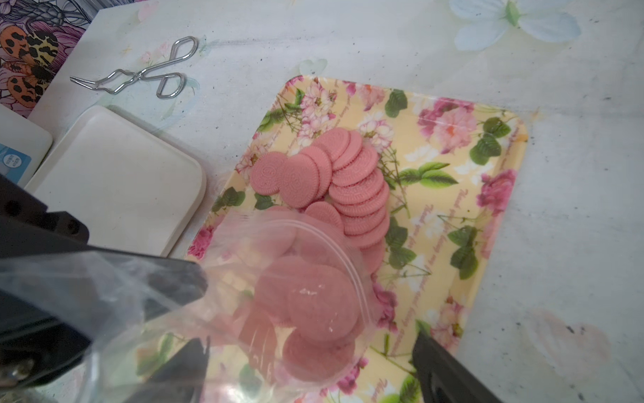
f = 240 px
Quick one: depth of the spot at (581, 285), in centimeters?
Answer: 14.8 cm
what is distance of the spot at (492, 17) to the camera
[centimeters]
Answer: 23.6 cm
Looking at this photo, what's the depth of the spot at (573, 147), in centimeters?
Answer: 17.7 cm
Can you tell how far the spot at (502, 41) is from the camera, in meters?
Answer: 0.224 m
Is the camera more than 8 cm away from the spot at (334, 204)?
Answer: yes
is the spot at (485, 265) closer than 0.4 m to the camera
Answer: yes
